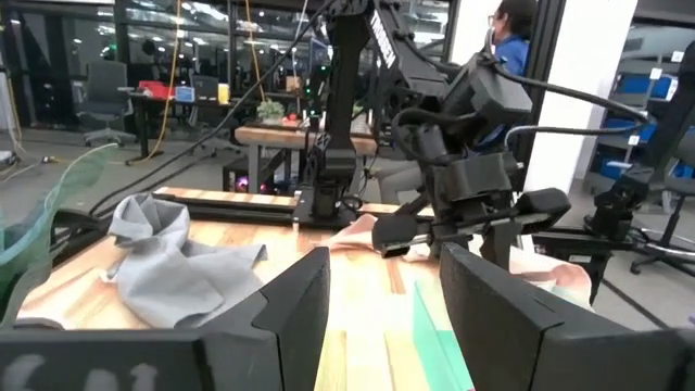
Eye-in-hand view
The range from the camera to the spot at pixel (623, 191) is 0.707 m.
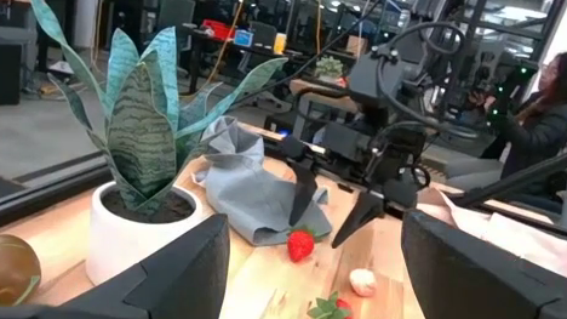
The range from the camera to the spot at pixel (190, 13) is 4.206 m.
